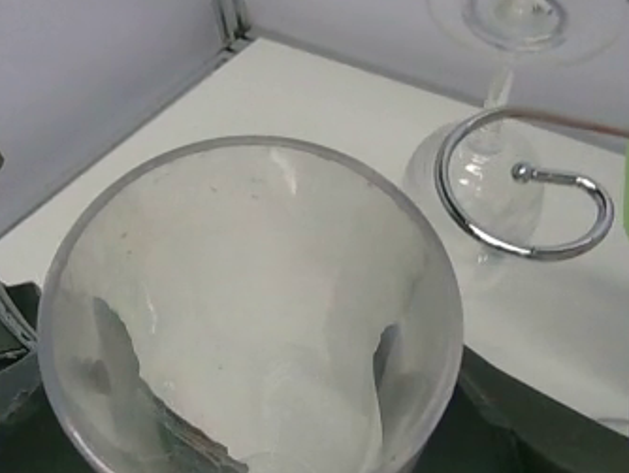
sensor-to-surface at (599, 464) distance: 7.5 centimeters.
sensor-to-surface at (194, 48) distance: 94.6 centimeters.
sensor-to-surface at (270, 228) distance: 11.5 centimeters.
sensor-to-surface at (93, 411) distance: 9.7 centimeters.
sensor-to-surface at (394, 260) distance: 10.6 centimeters.
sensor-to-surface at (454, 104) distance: 77.1 centimeters.
